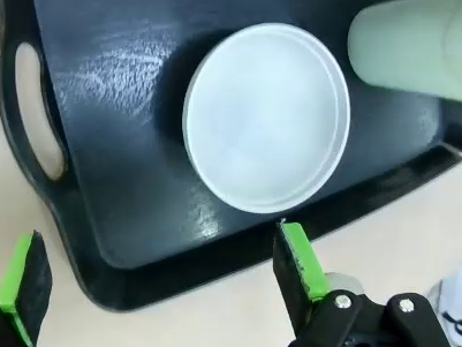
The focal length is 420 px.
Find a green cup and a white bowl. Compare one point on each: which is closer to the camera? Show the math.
Green cup: at (453, 46), depth ≈ 21.6 cm
White bowl: at (266, 133), depth ≈ 25.7 cm
Comparison: 21.6 < 25.7
Closer: green cup
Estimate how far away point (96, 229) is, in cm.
27.5
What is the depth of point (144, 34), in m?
0.273
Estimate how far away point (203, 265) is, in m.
0.291
